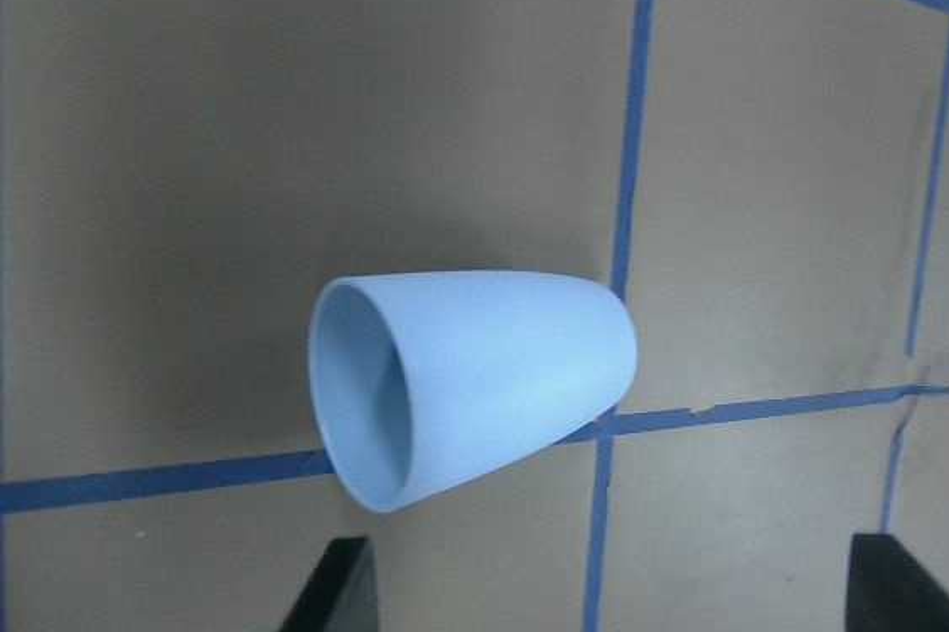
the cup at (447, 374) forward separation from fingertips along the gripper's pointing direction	7.7 cm
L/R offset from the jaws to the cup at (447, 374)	4.4 cm to the left
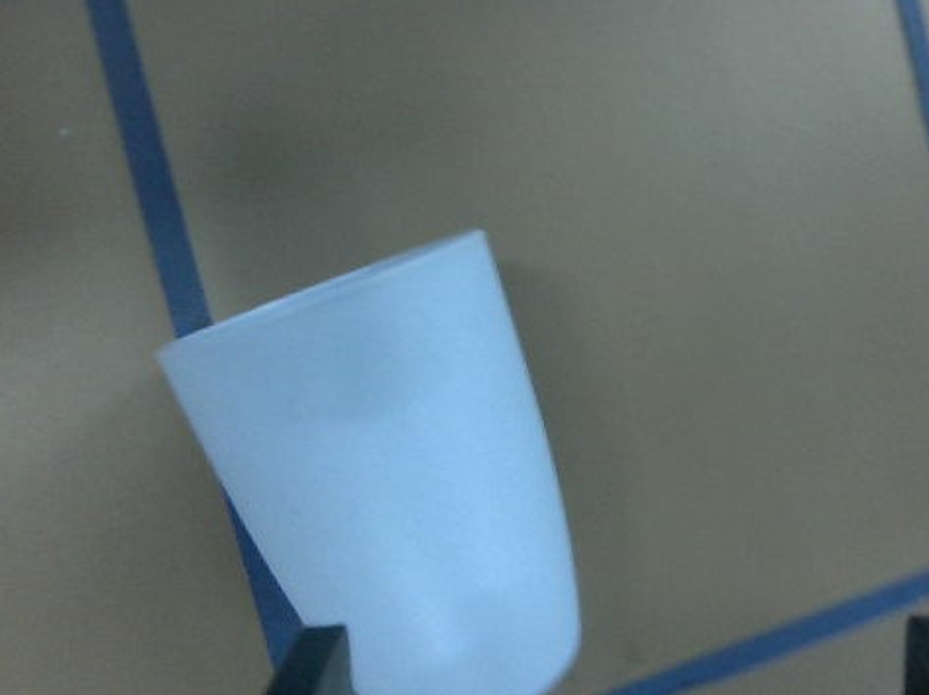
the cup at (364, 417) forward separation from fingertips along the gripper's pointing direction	2.7 cm
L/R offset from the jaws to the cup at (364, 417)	5.1 cm to the left
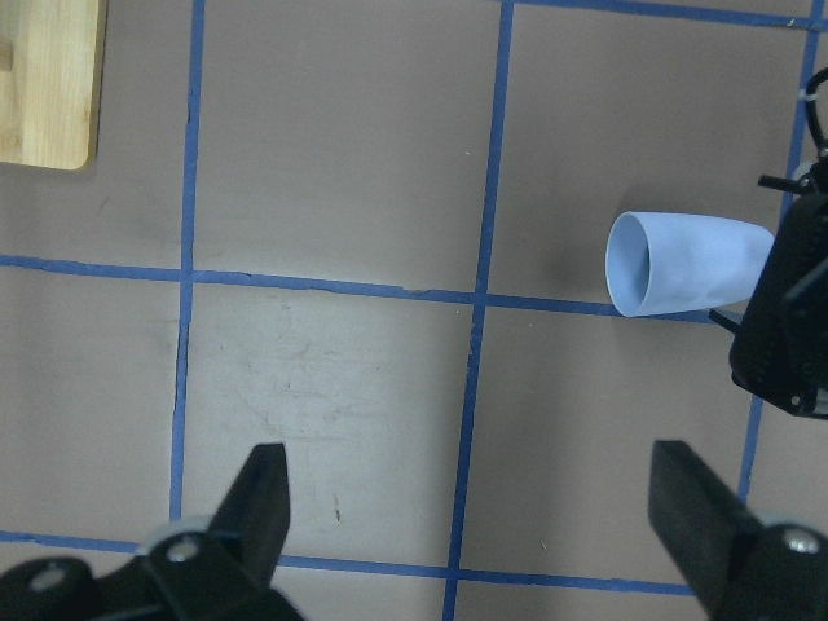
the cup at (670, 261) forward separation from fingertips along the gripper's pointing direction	26.9 cm
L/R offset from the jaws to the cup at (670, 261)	15.1 cm to the right
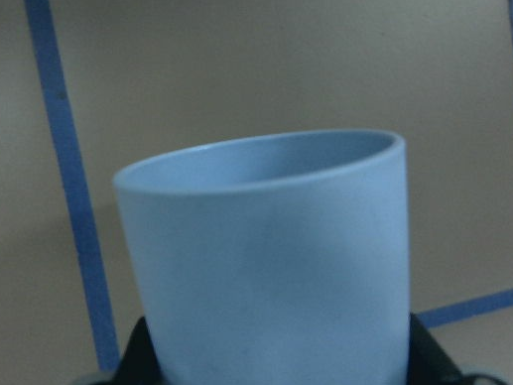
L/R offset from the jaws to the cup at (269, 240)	0.5 cm to the left
